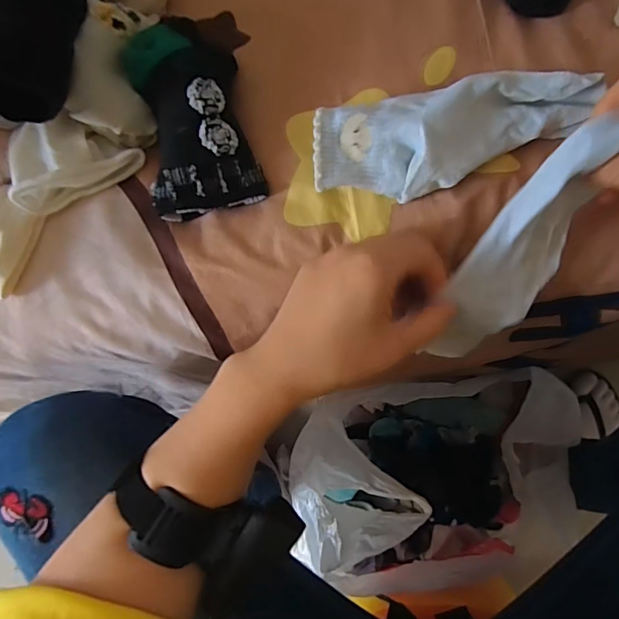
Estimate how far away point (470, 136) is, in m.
0.281
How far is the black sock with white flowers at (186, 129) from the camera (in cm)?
30.8
